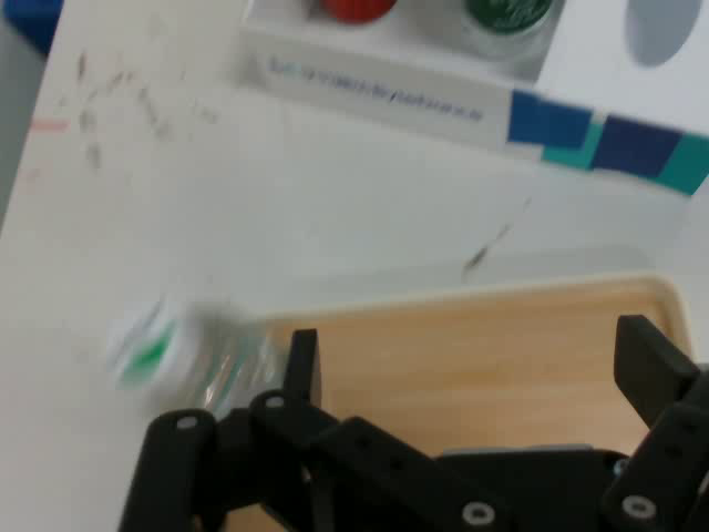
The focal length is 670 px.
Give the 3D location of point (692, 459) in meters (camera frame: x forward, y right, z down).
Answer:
(0.103, 0.051, 0.030)

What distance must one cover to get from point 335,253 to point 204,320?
18.7cm

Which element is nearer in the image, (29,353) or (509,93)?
(509,93)

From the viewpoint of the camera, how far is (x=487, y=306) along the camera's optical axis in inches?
16.14

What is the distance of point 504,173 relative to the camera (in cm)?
44.6

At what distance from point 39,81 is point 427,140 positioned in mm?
459

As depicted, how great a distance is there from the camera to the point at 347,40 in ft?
1.635

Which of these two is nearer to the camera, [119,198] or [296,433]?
[296,433]

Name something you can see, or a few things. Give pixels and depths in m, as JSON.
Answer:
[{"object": "bottle", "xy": [177, 356], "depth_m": 0.247}]

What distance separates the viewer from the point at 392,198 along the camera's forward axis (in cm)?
45.5

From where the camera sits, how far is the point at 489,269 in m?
0.426

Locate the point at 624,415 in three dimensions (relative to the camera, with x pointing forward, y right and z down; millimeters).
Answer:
(377, 150, 84)

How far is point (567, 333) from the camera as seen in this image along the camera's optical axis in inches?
15.58

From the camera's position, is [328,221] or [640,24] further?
[328,221]

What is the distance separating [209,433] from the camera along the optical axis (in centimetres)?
12.7

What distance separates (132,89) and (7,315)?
193mm

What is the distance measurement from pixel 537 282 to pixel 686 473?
0.320 metres

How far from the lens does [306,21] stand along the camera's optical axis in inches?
19.96
